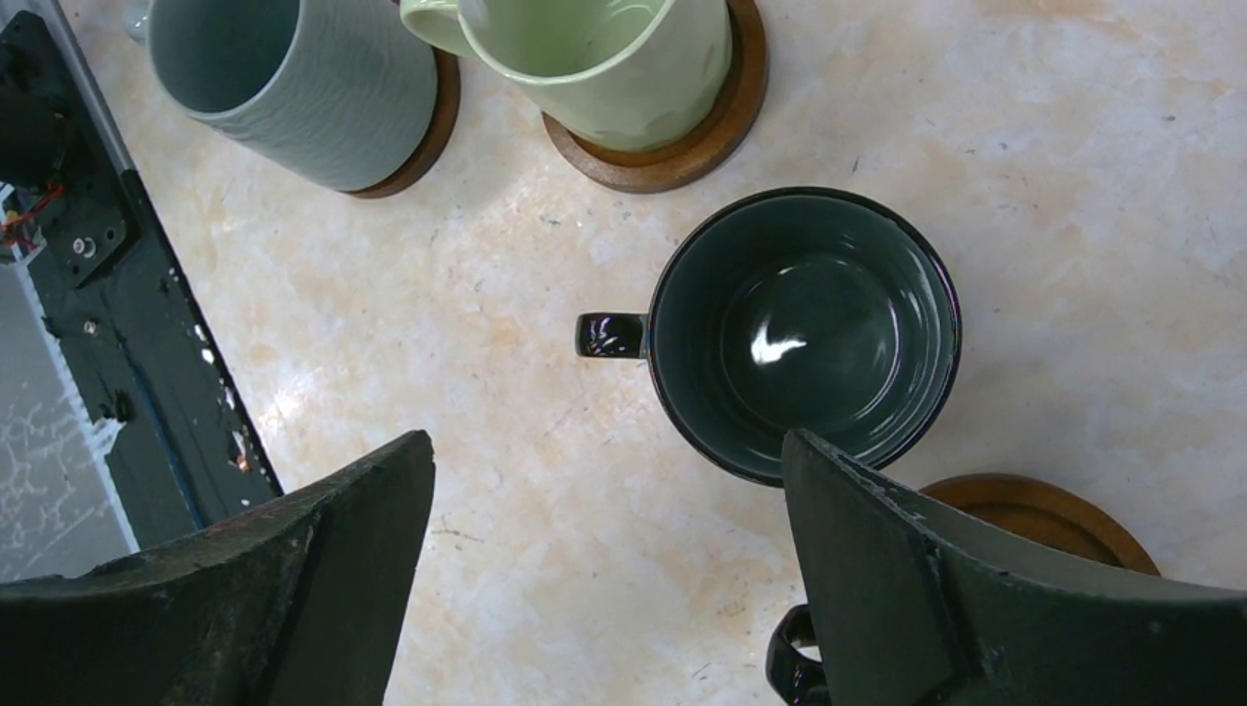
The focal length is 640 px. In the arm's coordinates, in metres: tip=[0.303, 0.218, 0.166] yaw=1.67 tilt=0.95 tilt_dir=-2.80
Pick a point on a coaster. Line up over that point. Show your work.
Coaster: at (634, 172)
Spot straight below the gripper: (662, 429)
Gap right in the image: about -0.034 m
Gap up in the image: about 0.111 m
Image right, in the arm's axes = (cos(yaw), sin(yaw)) = (cos(1.67), sin(1.67)) = (-0.099, 0.995)
Image up, in the arm's axes = (-sin(yaw), cos(yaw)) = (-0.995, -0.099)
Move = gap right * image right + gap up * image up = -0.034 * (-0.099, 0.995) + 0.111 * (-0.995, -0.099) = (-0.107, -0.045) m
New position = tip + move = (0.303, 0.218) + (-0.107, -0.045) = (0.196, 0.173) m
Distance to move = sqrt((-0.107)^2 + (-0.045)^2) = 0.116 m
Lined up before moving (within 0.02 m)? 0.116 >= 0.02, so no
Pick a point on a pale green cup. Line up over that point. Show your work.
Pale green cup: at (616, 62)
Spot straight below the gripper: (662, 429)
Gap right in the image: about -0.014 m
Gap up in the image: about 0.118 m
Image right, in the arm's axes = (cos(yaw), sin(yaw)) = (cos(1.67), sin(1.67)) = (-0.099, 0.995)
Image up, in the arm's axes = (-sin(yaw), cos(yaw)) = (-0.995, -0.099)
Move = gap right * image right + gap up * image up = -0.014 * (-0.099, 0.995) + 0.118 * (-0.995, -0.099) = (-0.116, -0.026) m
New position = tip + move = (0.303, 0.218) + (-0.116, -0.026) = (0.187, 0.192) m
Distance to move = sqrt((-0.116)^2 + (-0.026)^2) = 0.119 m
Lined up before moving (within 0.02 m)? 0.119 >= 0.02, so no
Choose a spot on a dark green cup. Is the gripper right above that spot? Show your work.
Dark green cup: at (799, 330)
Spot straight below the gripper: (662, 429)
Gap right in the image: about 0.039 m
Gap up in the image: about 0.037 m
Image right, in the arm's axes = (cos(yaw), sin(yaw)) = (cos(1.67), sin(1.67)) = (-0.099, 0.995)
Image up, in the arm's axes = (-sin(yaw), cos(yaw)) = (-0.995, -0.099)
Move = gap right * image right + gap up * image up = 0.039 * (-0.099, 0.995) + 0.037 * (-0.995, -0.099) = (-0.041, 0.035) m
New position = tip + move = (0.303, 0.218) + (-0.041, 0.035) = (0.262, 0.253) m
Distance to move = sqrt((-0.041)^2 + 0.035^2) = 0.054 m
Lined up (within 0.02 m)? 0.054 >= 0.02, so no
